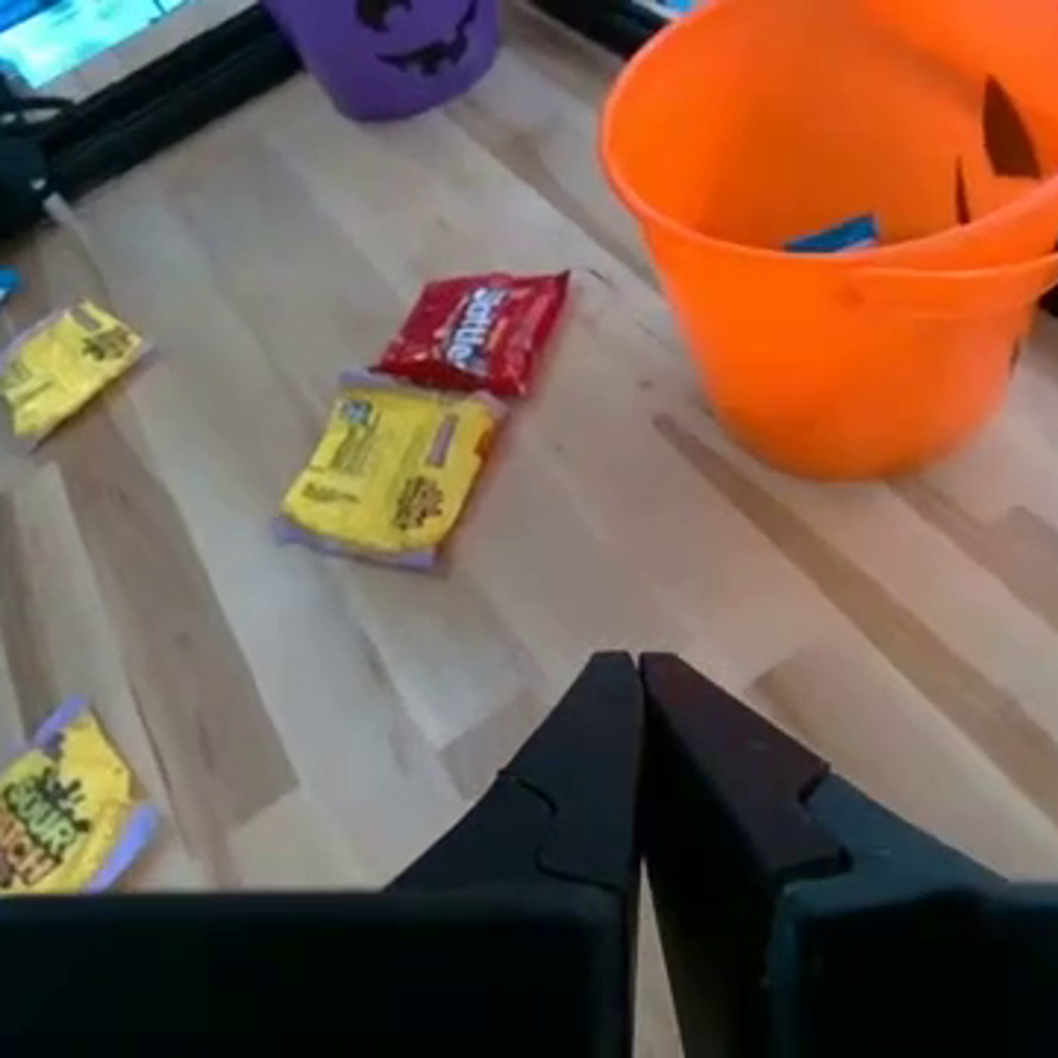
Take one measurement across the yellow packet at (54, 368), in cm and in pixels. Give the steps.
Actual size: about 6.7 cm
Endpoints: (9, 407), (115, 318)
Size in pixels = sqrt((115 - 9)^2 + (407 - 318)^2) = 138 px
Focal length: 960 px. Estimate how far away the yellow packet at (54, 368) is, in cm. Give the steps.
Distance = focal length * actual size / size in pixels = 960 * 6.7 / 138 = 46.6 cm
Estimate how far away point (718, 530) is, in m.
0.337
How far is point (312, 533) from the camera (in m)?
0.378
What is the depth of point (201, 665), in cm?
36.0
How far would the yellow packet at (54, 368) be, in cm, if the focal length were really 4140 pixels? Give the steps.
Distance = focal length * actual size / size in pixels = 4140 * 6.7 / 138 = 201.0 cm
